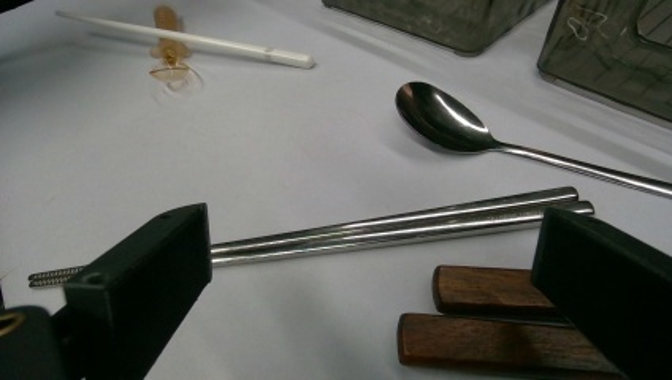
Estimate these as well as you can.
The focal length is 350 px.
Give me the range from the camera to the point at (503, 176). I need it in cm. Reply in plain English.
In this image, the depth of the point at (503, 176) is roughly 15.0 cm.
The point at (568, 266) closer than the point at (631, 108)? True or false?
true
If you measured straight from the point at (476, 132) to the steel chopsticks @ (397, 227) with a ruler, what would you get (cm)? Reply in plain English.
The point at (476, 132) and the steel chopsticks @ (397, 227) sit about 6.2 cm from each other.
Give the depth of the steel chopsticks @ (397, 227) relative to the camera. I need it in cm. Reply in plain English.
Judging by eye, the steel chopsticks @ (397, 227) are 14.1 cm from the camera.
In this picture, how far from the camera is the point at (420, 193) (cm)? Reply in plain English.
The point at (420, 193) has a depth from the camera of 15.2 cm.
